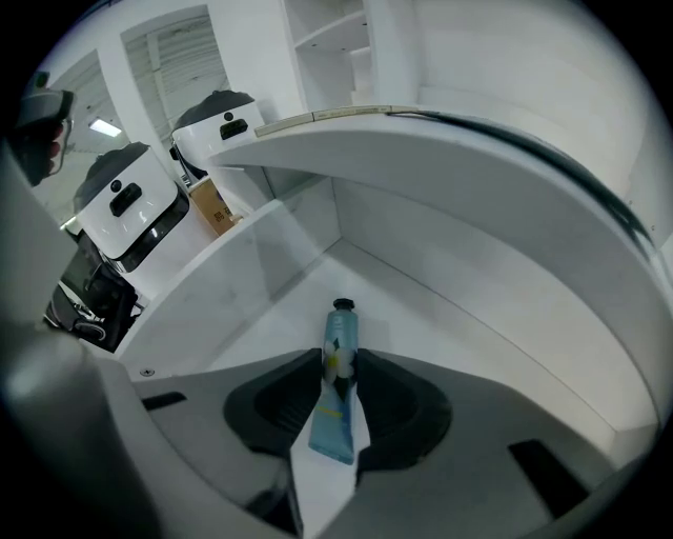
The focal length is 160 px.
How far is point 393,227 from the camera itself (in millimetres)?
126

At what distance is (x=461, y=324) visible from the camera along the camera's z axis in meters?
0.115

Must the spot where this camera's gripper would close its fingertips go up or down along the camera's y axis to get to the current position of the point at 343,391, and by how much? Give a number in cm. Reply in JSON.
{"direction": "down", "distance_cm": 3.2}

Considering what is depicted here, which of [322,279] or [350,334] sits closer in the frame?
[350,334]

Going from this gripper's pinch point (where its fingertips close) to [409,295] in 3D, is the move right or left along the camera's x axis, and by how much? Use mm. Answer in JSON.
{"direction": "right", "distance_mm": 74}

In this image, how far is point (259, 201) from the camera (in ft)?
0.491

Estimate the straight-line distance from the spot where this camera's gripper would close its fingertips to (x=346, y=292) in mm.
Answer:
58

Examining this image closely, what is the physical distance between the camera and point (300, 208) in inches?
5.23

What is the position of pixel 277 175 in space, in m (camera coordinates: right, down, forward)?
(-0.052, -0.083, 0.121)

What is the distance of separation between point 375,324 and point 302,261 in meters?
0.097

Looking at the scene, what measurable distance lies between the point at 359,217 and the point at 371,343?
11.5cm

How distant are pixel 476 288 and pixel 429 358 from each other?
0.214 ft

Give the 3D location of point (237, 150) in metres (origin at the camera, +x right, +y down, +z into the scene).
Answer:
(-0.074, -0.089, 0.089)

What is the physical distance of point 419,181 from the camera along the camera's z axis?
0.031 meters

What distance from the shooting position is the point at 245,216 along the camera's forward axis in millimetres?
259

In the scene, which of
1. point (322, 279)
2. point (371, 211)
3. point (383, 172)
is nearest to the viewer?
point (383, 172)

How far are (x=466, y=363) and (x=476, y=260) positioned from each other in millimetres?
82

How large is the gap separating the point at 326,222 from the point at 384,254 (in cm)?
6.9

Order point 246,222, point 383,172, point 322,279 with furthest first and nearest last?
1. point 322,279
2. point 246,222
3. point 383,172

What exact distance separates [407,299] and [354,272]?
2.32 inches

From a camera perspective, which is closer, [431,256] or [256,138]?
[256,138]

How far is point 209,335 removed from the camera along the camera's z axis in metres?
0.118

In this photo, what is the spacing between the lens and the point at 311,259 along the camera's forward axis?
0.175 metres

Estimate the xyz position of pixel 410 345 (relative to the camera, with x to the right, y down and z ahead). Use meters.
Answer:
(0.059, 0.060, 0.114)

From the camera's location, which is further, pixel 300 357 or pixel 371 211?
pixel 371 211

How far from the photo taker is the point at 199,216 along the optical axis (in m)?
0.693

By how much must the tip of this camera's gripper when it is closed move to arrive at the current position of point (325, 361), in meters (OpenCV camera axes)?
(-0.002, 0.014, 0.002)
